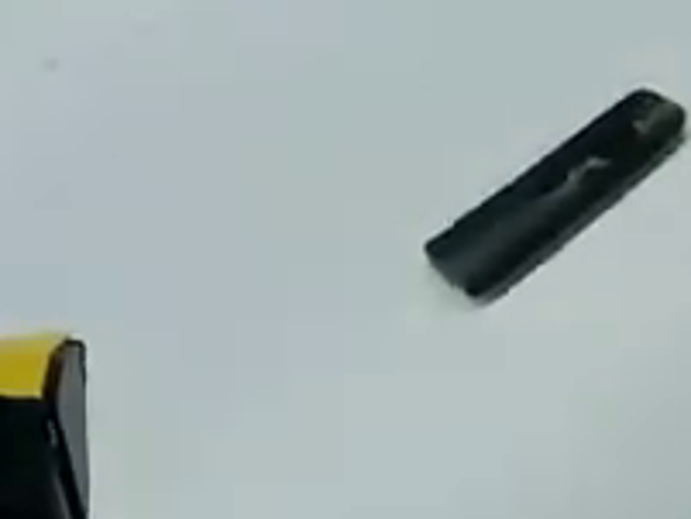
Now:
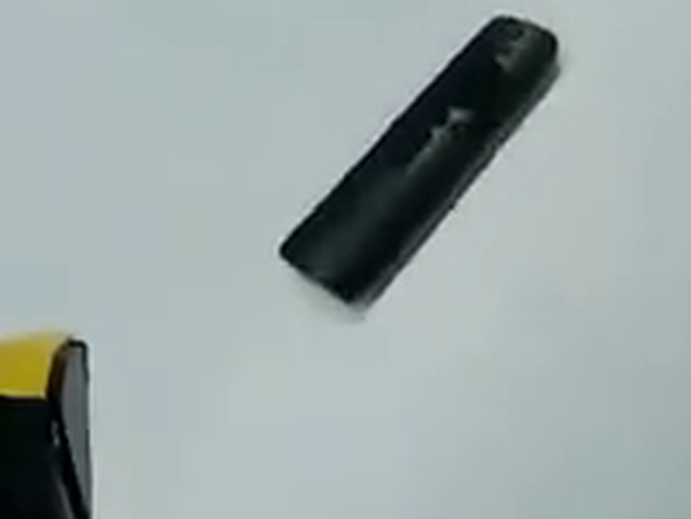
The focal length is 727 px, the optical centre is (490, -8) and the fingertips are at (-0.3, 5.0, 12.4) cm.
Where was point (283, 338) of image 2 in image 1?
[409, 324]
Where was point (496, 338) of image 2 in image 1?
[594, 345]
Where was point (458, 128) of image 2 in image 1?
[593, 173]
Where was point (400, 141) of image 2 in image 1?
[539, 178]
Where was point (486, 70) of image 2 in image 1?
[623, 131]
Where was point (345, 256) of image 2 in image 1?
[477, 260]
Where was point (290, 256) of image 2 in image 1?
[431, 252]
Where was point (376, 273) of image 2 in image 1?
[504, 275]
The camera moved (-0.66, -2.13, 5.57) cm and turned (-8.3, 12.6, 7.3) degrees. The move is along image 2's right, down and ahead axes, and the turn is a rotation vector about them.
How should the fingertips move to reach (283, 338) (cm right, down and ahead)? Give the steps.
Same point in image 1: (409, 324)
Lens distortion: too large to triangulate
Estimated depth ≈ 24.2 cm
Right of the camera ≈ -7.7 cm
Down from the camera ≈ 13.0 cm
From the fingertips = (right, down, depth) - fingertips = (-7.7, 13.0, 24.2) - (-0.3, 5.0, 12.4) = (-7.4, 8.0, 11.8) cm
If I closed now, would that point be between the fingertips? no
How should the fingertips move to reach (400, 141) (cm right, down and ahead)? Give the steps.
Same point in image 1: (539, 178)
Lens distortion: small
Corrected for the turn = (539, 178) rotated by (8.3, -12.6, -7.3) degrees = (395, 72)
Shift in y = 72 - 141 = -69 px
Pixels from centre = 72 - (-8) = 80 px
Depth = (focal length * move down - pixels from centre * move ahead) / shift = (727 * (-2.13) - 80 * 5.57) / (-69) = (-1548.51 - 445.6) / (-69) = -1994.11 / (-69) = 28.9 cm
Right of the camera ≈ -3.7 cm
Down from the camera ≈ 6.1 cm
From the fingertips = (right, down, depth) - fingertips = (-3.7, 6.1, 28.9) - (-0.3, 5.0, 12.4) = (-3.4, 1.1, 16.5) cm
If I closed now, would that point be between the fingertips? no
